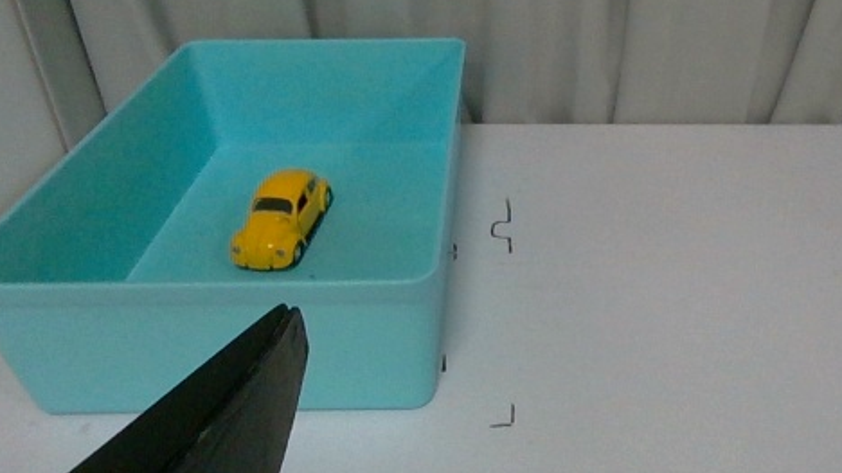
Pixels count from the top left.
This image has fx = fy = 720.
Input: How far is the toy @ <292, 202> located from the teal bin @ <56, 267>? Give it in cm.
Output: Around 14.3 centimeters, point to point.
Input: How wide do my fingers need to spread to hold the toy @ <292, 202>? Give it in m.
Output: Maybe 0.045 meters.
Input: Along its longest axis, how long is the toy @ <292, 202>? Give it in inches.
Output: I make the toy @ <292, 202> about 3.0 inches.
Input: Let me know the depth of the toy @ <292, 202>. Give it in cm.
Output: The depth is 48.9 centimeters.
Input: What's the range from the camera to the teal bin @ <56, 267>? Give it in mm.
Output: Roughly 429 millimeters from the viewpoint.
